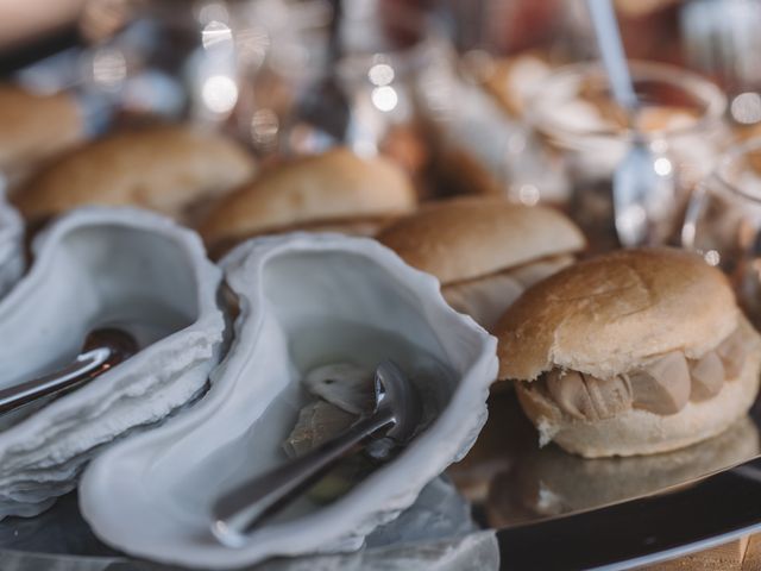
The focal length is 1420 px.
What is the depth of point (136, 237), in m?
0.438
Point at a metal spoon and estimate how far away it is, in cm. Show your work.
Location: (319, 460)
Edges: (212, 532), (416, 391)
Size in the image = sqrt((416 - 212)^2 + (532 - 391)^2) = 248 px
True size ≈ 6.0 cm
Distance = focal length * true size / size in the image = 1420 * 6.0 / 248 = 34.4 cm
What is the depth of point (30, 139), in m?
0.586
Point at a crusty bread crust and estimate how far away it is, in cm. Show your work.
Location: (616, 315)
Edges: (500, 339), (730, 289)
Size in the image = sqrt((730 - 500)^2 + (339 - 289)^2) = 235 px
True size ≈ 6.6 cm
Distance = focal length * true size / size in the image = 1420 * 6.6 / 235 = 39.9 cm
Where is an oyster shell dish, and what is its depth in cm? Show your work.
Location: (283, 394)
Edges: (112, 544), (440, 294)
Size in the image = sqrt((440 - 112)^2 + (544 - 294)^2) = 412 px
True size ≈ 10.9 cm
Distance = focal length * true size / size in the image = 1420 * 10.9 / 412 = 37.6 cm
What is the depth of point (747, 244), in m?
0.452
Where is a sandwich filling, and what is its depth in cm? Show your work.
Location: (646, 384)
Edges: (527, 389), (743, 363)
Size in the image = sqrt((743 - 527)^2 + (389 - 363)^2) = 218 px
True size ≈ 6.0 cm
Distance = focal length * true size / size in the image = 1420 * 6.0 / 218 = 39.1 cm
